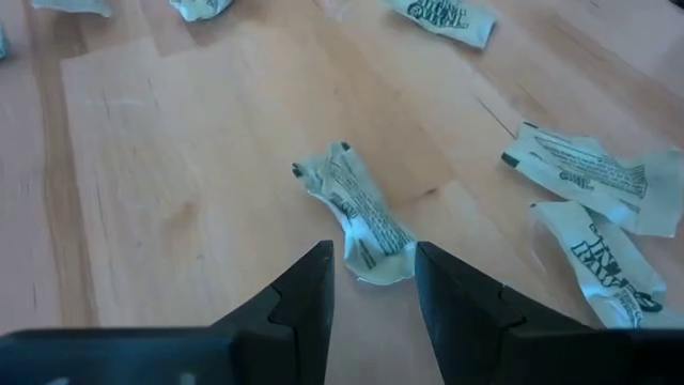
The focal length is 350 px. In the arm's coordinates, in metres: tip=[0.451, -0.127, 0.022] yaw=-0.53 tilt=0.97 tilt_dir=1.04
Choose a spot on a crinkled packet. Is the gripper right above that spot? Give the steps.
Crinkled packet: pixel (333, 175)
Where the gripper would land: (376, 256)
Offset right in the picture: about -0.014 m
Offset up in the picture: about 0.028 m
Picture right, in the arm's axes = (cos(yaw), sin(yaw)) = (cos(-0.53), sin(-0.53)) = (0.863, -0.506)
Picture up, in the arm's axes = (-sin(yaw), cos(yaw)) = (0.506, 0.863)
Move = offset right * picture right + offset up * picture up = -0.014 * (0.863, -0.506) + 0.028 * (0.506, 0.863) = (0.002, 0.031) m
New position = tip + move = (0.451, -0.127) + (0.002, 0.031) = (0.453, -0.096) m
Distance to move = sqrt(0.002^2 + 0.031^2) = 0.031 m
Lined up (within 0.02 m)? 0.031 >= 0.02, so no
